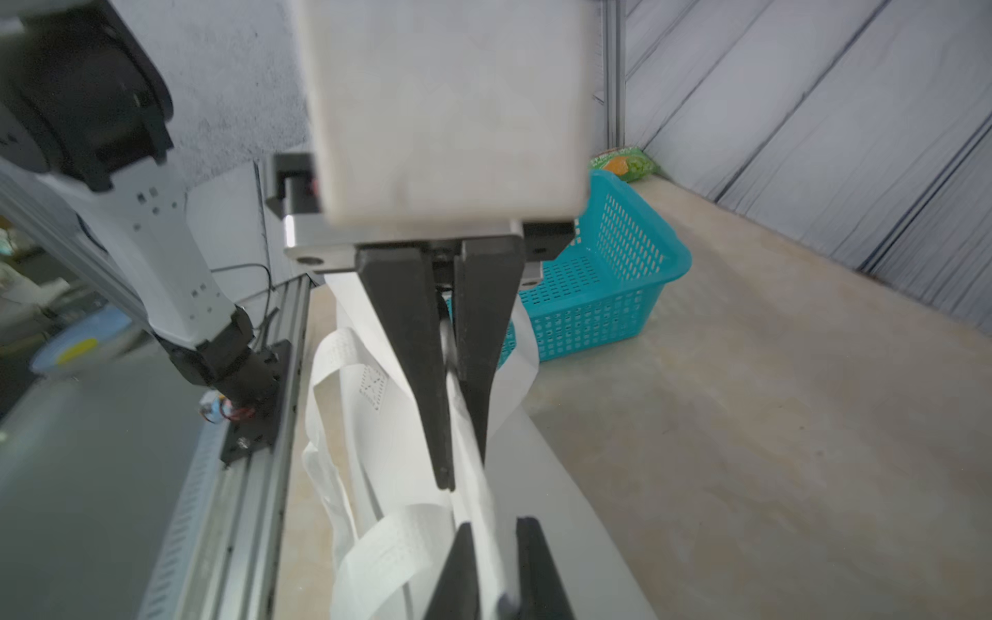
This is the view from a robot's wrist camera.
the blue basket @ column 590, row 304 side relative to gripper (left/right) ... right
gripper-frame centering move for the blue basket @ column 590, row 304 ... right 9.5 centimetres; down 4.4 centimetres
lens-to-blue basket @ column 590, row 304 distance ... 33.9 centimetres
